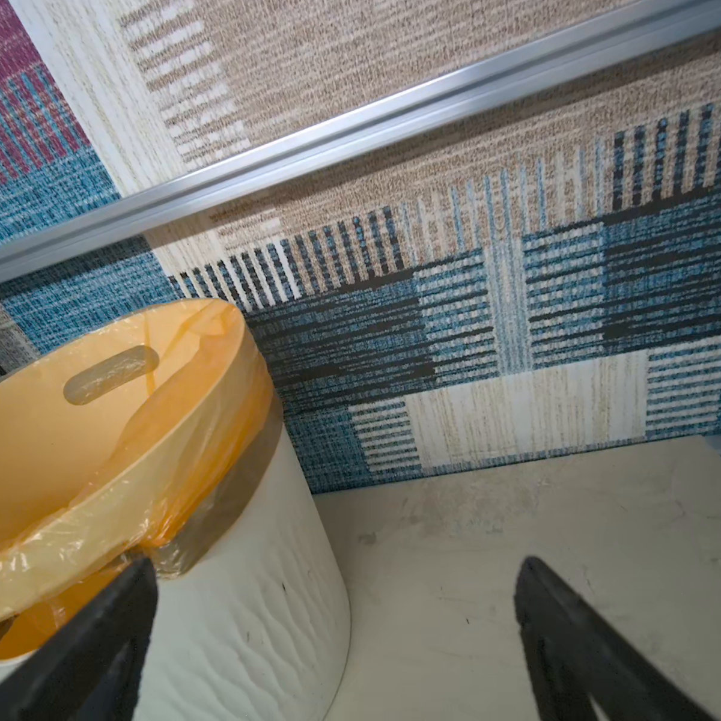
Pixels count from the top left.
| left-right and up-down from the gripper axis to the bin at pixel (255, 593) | Left 5 cm, down 15 cm |
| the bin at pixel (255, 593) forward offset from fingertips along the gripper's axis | 10 cm |
